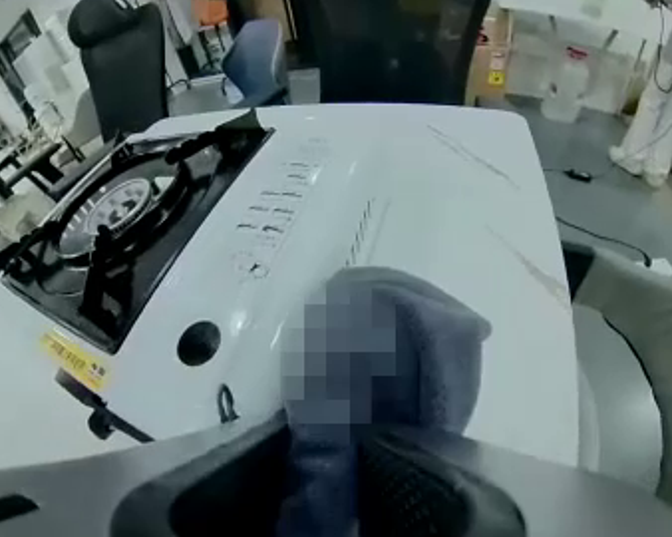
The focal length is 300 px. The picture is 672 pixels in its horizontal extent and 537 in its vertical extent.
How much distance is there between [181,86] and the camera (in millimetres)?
3263

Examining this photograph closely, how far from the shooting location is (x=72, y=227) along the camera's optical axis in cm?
21.1

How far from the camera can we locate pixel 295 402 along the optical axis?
94 millimetres

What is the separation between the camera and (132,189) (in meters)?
0.230

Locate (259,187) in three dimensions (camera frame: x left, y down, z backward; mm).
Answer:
(50, -53, -189)

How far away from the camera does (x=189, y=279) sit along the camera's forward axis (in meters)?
0.151

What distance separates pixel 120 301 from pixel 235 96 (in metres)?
3.305

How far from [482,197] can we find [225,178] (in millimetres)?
236

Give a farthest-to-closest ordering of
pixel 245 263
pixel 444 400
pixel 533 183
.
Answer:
pixel 533 183, pixel 245 263, pixel 444 400

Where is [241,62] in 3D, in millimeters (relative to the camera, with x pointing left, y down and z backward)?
(414, -920, -1152)

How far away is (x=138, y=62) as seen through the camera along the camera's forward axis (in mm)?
695

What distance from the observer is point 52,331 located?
146mm

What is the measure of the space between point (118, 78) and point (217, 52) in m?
2.927

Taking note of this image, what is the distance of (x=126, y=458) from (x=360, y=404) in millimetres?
70

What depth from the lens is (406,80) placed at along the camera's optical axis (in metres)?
0.756

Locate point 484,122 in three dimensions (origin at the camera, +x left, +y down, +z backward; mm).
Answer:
(-203, -200, -366)

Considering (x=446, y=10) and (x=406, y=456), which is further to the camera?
(x=446, y=10)

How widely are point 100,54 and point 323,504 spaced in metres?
1.300

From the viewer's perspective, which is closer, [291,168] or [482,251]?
[291,168]

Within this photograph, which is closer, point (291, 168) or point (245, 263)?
point (245, 263)

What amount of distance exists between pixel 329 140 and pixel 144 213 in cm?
14.3

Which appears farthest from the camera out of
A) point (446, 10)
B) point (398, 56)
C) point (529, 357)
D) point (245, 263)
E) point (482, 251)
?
point (398, 56)

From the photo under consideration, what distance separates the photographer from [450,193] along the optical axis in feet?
0.942
